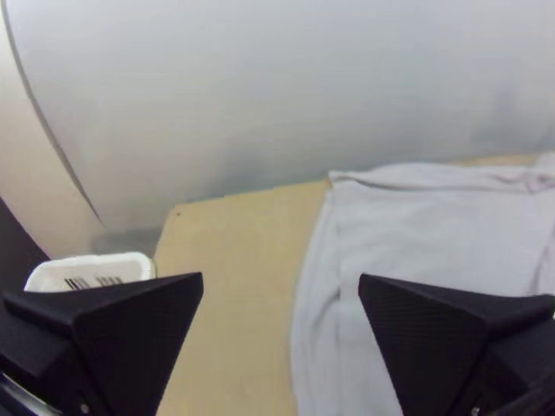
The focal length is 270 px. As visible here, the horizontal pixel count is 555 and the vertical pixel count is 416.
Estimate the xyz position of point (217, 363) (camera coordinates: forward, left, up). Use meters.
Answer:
(0.259, 0.068, -0.175)

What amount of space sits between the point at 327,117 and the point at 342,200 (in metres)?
0.196

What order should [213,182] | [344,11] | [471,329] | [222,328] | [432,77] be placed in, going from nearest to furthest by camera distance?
1. [471,329]
2. [222,328]
3. [344,11]
4. [432,77]
5. [213,182]

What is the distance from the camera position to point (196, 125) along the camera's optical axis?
20.46 inches

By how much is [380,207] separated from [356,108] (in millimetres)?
230

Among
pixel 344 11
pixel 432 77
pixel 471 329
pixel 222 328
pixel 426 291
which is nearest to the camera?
pixel 471 329

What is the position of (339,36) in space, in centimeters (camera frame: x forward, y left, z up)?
(40.3, -11.2, 31.3)

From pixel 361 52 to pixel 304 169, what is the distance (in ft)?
0.924

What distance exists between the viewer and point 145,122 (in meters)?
0.509

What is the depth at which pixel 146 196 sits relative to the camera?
0.641m

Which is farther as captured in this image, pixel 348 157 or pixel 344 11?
pixel 348 157

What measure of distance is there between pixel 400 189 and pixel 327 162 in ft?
0.673

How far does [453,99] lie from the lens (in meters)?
0.466

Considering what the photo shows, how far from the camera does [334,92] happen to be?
475mm

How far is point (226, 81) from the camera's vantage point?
460 mm

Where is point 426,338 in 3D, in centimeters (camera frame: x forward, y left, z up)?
(5.9, -4.2, -3.6)

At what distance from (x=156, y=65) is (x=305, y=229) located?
421 mm

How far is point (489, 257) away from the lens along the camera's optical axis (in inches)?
10.80

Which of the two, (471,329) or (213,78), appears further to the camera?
(213,78)

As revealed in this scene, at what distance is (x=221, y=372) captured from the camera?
250 mm

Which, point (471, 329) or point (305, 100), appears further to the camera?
point (305, 100)

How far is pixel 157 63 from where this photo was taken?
42.6 centimetres

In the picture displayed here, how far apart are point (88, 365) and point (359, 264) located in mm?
322
